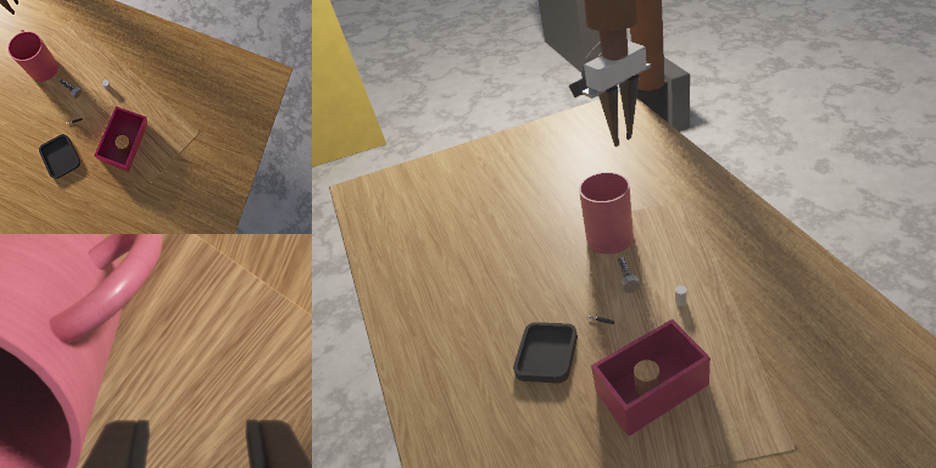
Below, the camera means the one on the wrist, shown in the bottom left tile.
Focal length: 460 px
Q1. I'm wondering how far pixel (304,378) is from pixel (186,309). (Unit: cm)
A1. About 8.2 cm.

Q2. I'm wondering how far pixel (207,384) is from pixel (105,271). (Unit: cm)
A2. About 9.8 cm.

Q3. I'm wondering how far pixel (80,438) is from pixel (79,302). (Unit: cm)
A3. About 4.2 cm.

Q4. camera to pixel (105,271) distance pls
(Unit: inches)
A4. About 8.3 in.

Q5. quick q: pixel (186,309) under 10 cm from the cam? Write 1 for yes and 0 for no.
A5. 0

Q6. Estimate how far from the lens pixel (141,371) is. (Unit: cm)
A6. About 27.0 cm.

